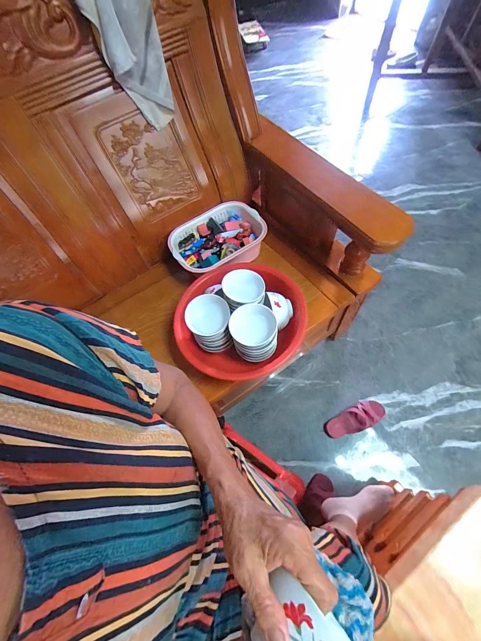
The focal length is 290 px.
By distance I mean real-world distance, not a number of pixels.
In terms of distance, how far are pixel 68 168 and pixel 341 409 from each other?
3.819 ft

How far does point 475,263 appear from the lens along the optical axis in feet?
4.707

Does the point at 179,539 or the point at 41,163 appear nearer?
the point at 179,539

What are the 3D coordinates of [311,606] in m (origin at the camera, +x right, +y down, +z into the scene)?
(0.052, 0.207, 0.206)

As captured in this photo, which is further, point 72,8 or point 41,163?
point 41,163

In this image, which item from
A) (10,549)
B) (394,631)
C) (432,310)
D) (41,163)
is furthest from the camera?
(432,310)

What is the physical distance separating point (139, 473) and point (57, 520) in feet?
0.241

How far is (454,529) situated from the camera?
455mm

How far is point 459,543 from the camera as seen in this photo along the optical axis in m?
0.449

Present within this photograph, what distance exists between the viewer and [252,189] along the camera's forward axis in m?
1.101

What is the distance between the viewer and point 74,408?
210 mm

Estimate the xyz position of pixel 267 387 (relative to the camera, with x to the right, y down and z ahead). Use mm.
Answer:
(109, 271, 1151)

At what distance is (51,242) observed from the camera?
81.1cm

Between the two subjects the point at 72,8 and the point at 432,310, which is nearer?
the point at 72,8

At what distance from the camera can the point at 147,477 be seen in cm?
25.3

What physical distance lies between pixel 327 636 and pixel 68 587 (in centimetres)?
17.5

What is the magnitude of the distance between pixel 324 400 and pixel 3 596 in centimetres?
109.1

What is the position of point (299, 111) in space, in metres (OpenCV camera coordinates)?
(0.476, -1.681, 2.290)

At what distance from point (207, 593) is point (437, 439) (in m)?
1.012

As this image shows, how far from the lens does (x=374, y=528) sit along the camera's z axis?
0.739 metres

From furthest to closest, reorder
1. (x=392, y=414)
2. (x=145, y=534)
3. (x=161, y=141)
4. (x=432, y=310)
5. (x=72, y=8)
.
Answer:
1. (x=432, y=310)
2. (x=392, y=414)
3. (x=161, y=141)
4. (x=72, y=8)
5. (x=145, y=534)

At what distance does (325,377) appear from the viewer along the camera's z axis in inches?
46.13

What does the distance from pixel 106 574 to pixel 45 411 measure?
0.131m
